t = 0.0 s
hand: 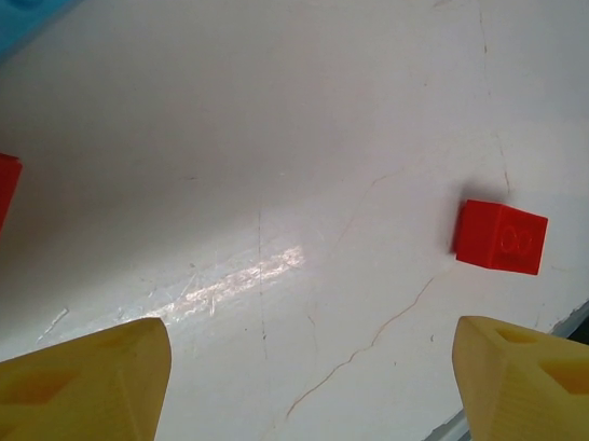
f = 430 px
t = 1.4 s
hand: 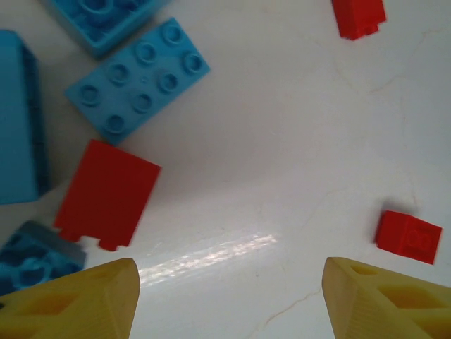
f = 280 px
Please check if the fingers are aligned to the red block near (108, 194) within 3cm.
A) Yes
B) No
B
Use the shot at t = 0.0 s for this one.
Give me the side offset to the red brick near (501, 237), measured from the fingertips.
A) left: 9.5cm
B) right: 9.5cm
B
